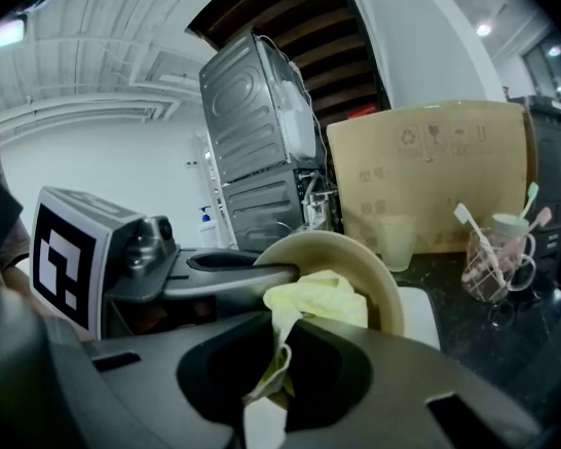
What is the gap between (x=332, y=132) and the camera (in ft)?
1.040

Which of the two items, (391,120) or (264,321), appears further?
(391,120)

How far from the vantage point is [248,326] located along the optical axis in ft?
0.245

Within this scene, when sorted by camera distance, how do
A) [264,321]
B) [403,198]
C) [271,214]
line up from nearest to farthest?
[264,321], [403,198], [271,214]

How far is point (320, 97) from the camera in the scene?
149.3cm

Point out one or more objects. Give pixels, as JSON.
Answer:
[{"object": "tilted bowl", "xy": [360, 256]}]

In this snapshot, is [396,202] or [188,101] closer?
[396,202]

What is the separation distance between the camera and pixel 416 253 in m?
0.293

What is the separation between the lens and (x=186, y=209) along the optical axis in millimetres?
2042

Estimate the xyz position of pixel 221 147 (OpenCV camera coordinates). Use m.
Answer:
(-0.335, -0.445, 0.810)

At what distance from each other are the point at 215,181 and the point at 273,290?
104.55 inches

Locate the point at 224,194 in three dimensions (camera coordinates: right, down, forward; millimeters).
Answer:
(-344, -186, 918)

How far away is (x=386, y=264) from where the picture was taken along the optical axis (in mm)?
277

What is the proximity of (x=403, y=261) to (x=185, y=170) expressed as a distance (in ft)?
8.471

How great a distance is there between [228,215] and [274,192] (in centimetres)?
38.8

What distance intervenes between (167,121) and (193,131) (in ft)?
1.425

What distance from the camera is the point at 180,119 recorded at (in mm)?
1898

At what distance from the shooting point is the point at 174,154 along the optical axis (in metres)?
1.879
